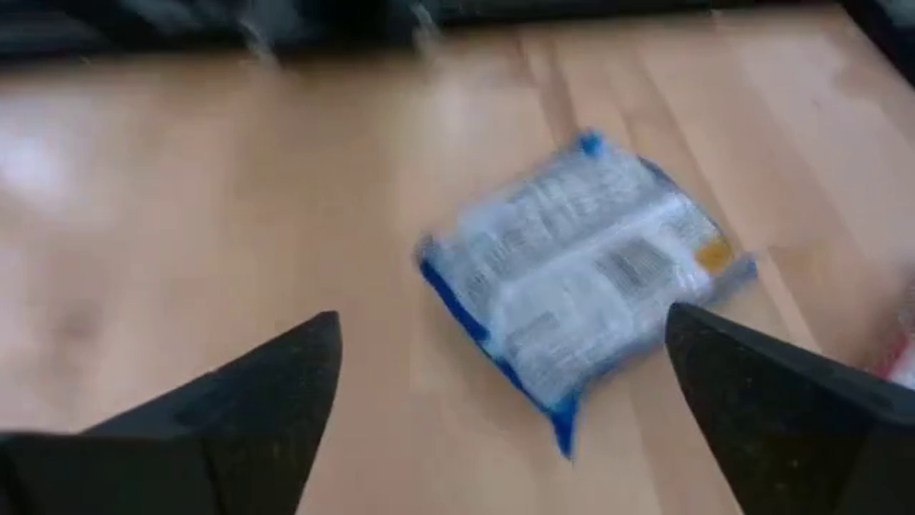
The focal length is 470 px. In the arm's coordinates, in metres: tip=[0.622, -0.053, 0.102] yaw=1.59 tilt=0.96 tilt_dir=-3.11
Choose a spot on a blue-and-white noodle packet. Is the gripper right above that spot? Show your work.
Blue-and-white noodle packet: pixel (561, 265)
Spot straight below the gripper: (488, 437)
Offset right in the picture ~ 0.030 m
Offset up in the picture ~ 0.057 m
Picture right, in the arm's axes = (cos(yaw), sin(yaw)) = (cos(1.59), sin(1.59)) = (-0.019, 1.000)
Picture up, in the arm's axes = (-sin(yaw), cos(yaw)) = (-1.000, -0.019)
Move = offset right * picture right + offset up * picture up = 0.030 * (-0.019, 1.000) + 0.057 * (-1.000, -0.019) = (-0.058, 0.029) m
Goal = tip + move = (0.622, -0.053) + (-0.058, 0.029) = (0.564, -0.024) m
Length of the move = sqrt((-0.058)**2 + 0.029**2) = 0.065 m
Lined up (within 0.02 m)? 0.065 >= 0.02, so no
